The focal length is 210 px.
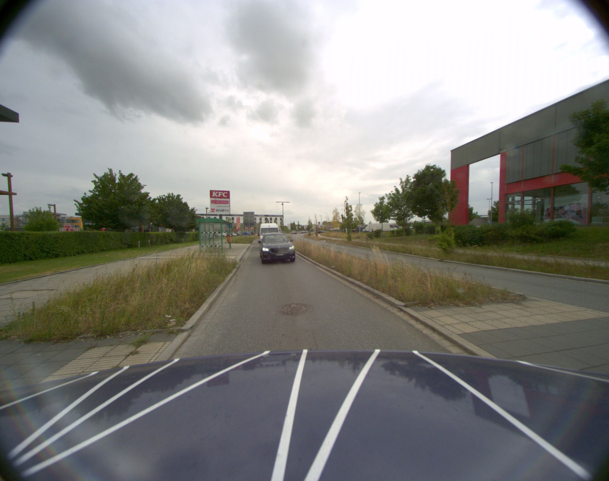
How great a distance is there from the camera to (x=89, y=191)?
17715mm

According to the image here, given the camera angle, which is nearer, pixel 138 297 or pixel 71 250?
pixel 138 297

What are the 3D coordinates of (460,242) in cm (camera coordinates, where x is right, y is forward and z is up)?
(1410, 1946, -1)

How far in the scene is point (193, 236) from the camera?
3367 centimetres

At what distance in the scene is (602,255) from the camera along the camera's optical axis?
10980mm

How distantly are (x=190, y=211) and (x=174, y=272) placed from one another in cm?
2442

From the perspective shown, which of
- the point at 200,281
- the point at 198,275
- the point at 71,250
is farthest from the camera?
the point at 71,250

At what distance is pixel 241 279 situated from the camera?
340 inches

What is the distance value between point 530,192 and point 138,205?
39050 millimetres

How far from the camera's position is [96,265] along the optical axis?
32.8 feet

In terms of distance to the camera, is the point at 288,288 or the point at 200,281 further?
the point at 288,288

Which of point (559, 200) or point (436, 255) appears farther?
point (559, 200)

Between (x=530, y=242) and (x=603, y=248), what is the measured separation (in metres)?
3.38

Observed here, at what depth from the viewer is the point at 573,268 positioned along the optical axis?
8.57 meters

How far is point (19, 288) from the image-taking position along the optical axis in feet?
20.3

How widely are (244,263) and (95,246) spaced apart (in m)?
10.2

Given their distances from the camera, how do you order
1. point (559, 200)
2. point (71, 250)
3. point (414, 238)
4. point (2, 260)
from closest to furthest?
1. point (2, 260)
2. point (71, 250)
3. point (559, 200)
4. point (414, 238)

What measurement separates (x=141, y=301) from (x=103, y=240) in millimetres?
14370

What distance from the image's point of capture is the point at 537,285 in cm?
665

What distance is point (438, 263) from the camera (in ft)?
37.9

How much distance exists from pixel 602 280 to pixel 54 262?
22.2 metres

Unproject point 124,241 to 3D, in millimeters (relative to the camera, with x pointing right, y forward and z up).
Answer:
(-14409, 16976, 101)

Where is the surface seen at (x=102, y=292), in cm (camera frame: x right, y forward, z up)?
(-481, 505, -118)
